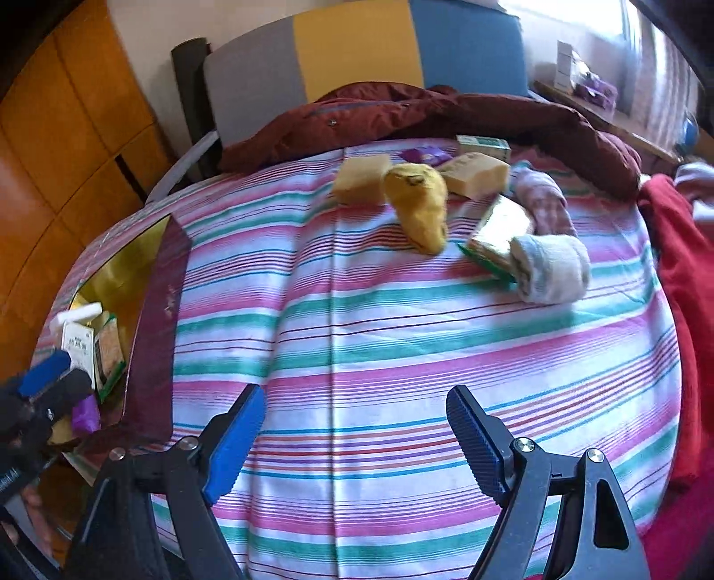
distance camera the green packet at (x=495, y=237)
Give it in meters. 0.209
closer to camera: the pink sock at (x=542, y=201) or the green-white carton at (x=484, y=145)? pink sock
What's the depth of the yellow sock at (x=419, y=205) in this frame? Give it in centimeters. 19.9
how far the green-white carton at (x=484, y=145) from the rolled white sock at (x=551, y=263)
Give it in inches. 8.4
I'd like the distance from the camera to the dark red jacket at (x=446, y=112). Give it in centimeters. 31.4
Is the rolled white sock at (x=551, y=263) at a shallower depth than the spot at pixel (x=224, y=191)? yes
